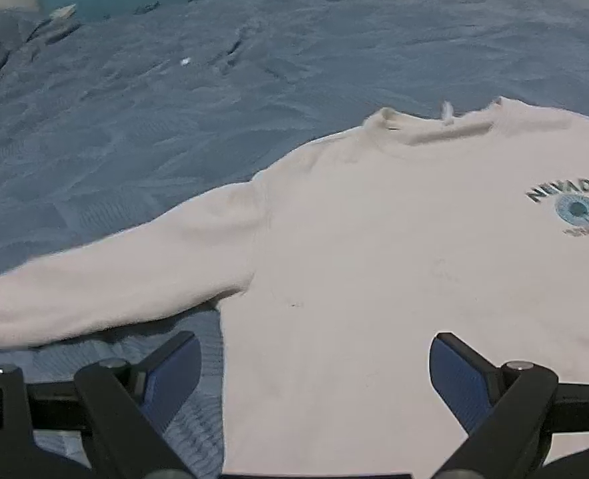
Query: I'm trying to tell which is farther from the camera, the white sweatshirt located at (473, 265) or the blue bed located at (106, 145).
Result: The blue bed.
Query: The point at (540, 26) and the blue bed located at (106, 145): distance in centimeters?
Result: 85.6 cm.
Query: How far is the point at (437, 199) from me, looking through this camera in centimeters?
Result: 53.9 cm.
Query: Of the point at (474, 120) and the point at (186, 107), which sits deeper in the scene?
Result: The point at (186, 107).
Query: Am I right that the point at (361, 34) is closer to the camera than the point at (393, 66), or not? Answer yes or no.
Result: No.
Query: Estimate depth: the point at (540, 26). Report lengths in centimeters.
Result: 86.0 cm.
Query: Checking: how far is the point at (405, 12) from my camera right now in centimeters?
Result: 102.2 cm.
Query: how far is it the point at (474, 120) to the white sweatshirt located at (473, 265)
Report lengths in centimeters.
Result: 26.1 cm.
